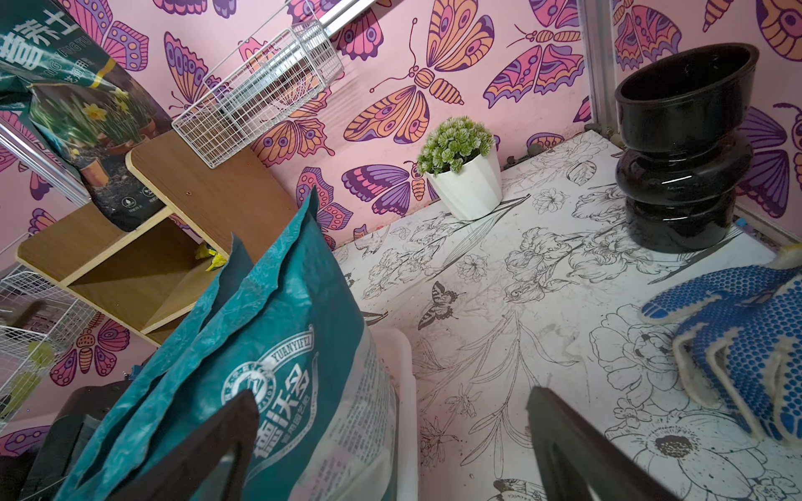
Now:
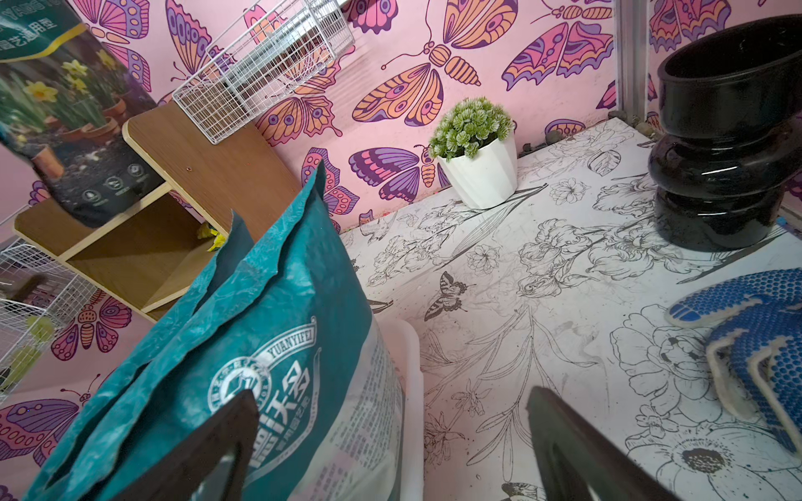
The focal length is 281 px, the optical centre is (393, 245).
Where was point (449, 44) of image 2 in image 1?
[432, 67]
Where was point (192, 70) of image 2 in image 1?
[190, 99]
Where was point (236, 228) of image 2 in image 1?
[236, 249]
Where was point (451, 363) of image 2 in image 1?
[444, 368]
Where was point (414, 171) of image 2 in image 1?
[405, 186]
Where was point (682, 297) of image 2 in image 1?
[652, 296]
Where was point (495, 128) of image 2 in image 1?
[477, 145]
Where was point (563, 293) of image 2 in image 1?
[546, 297]
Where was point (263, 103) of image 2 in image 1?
[258, 128]
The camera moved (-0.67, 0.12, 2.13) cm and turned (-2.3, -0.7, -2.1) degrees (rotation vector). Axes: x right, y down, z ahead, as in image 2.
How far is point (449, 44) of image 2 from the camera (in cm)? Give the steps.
Same point in image 1: (432, 67)
Lens distortion: small, but non-square pixels can throw off triangulation
Depth by eye ≈ 52.2 cm
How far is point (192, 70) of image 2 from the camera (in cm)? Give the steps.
Same point in image 1: (190, 99)
Lens distortion: small, but non-square pixels can throw off triangulation
Depth by eye ≈ 57.9 cm
